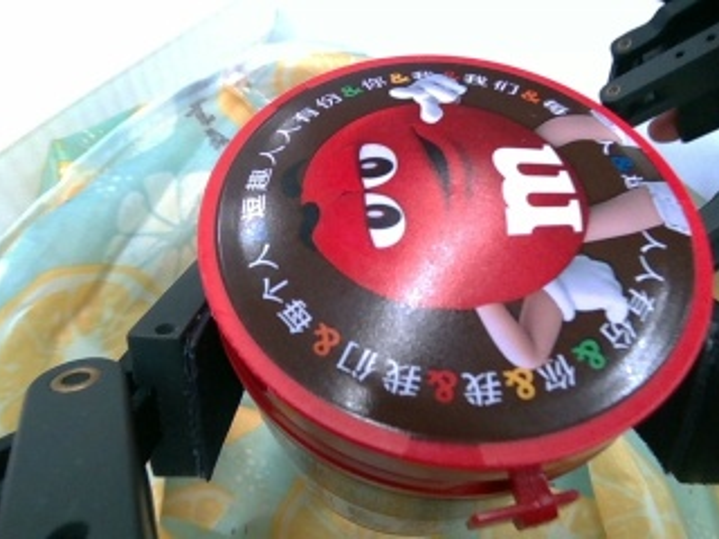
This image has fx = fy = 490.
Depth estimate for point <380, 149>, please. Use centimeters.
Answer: 7
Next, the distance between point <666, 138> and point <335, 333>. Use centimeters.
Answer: 21
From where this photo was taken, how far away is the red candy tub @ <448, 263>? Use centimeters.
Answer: 6
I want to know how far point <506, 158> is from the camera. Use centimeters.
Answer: 7
